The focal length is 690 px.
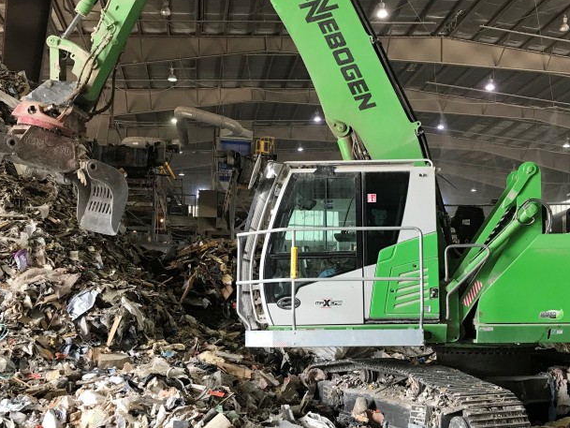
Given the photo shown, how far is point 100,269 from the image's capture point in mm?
10330

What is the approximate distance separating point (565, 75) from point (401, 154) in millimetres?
17322

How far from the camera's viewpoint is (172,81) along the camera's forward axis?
79.5 feet

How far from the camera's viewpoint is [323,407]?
7.99m

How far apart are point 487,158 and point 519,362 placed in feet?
100

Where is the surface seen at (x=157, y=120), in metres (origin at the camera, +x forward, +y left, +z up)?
(33.58, 6.03, 4.48)

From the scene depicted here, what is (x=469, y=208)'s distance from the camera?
7.52 m

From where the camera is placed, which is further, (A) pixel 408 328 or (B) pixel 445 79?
(B) pixel 445 79

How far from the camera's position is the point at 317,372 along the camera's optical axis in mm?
8377

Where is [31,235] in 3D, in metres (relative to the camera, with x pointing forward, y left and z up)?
(9.80, 3.45, -0.29)

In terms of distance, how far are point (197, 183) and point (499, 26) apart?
27.2 metres

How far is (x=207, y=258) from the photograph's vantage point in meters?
12.6

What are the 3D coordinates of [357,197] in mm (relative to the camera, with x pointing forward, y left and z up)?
(6549, -689, 161)

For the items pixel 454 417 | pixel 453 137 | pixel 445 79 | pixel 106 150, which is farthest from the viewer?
pixel 453 137

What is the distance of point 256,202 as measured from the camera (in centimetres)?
691

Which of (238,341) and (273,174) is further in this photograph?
(238,341)

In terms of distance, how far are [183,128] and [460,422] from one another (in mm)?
16175

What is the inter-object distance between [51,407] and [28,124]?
260 cm

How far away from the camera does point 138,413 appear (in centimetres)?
628

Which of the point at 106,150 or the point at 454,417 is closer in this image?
the point at 454,417

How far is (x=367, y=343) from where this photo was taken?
249 inches

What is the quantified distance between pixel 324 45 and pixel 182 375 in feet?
12.1

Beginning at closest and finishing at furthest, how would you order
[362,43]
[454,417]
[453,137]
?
1. [454,417]
2. [362,43]
3. [453,137]
